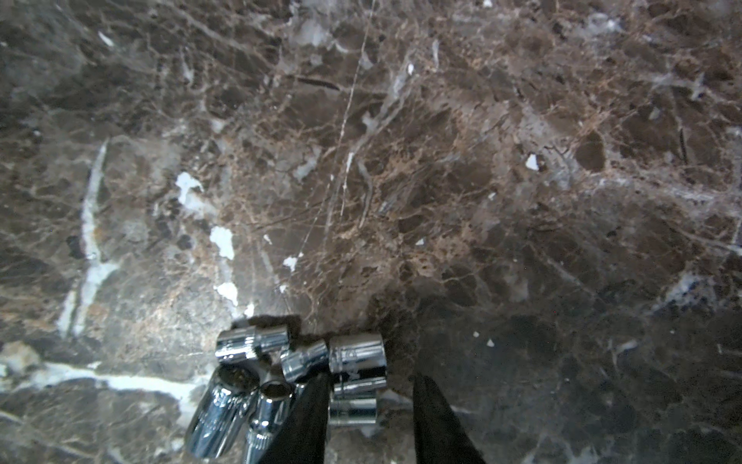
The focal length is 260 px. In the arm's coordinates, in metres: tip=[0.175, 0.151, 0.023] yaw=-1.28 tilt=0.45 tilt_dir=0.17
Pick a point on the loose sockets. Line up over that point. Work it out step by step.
Loose sockets: pixel (239, 345)
Spot straight below the gripper: (368, 380)
Offset right in the image ≈ -0.048 m
Offset up in the image ≈ 0.012 m
Image right, in the arm's axes = (cos(yaw), sin(yaw)) = (cos(-1.28), sin(-1.28)) = (0.287, -0.958)
Image up, in the arm's axes = (-sin(yaw), cos(yaw)) = (0.958, 0.287)
Move = offset right × image right + offset up × image up = -0.048 × (0.287, -0.958) + 0.012 × (0.958, 0.287) = (-0.002, 0.049) m
Goal = tip + move = (0.175, 0.151) + (-0.002, 0.049) = (0.173, 0.200) m
Distance to move = √((-0.002)² + 0.049²) = 0.049 m
Already lined up (within 0.02 m)? 0.049 ≥ 0.02, so no
